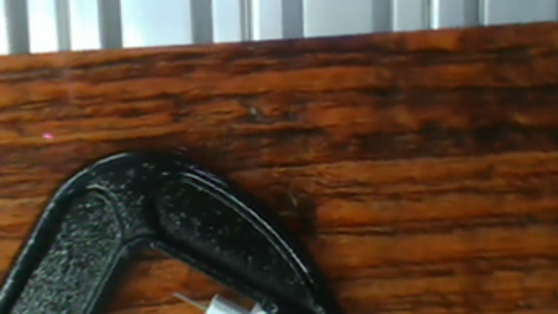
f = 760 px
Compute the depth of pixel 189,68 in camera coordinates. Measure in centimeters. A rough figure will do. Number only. 33
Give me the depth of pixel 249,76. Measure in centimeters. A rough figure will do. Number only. 34
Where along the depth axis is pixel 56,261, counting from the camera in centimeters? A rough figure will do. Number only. 33
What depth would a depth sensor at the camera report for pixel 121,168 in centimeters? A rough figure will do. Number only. 33
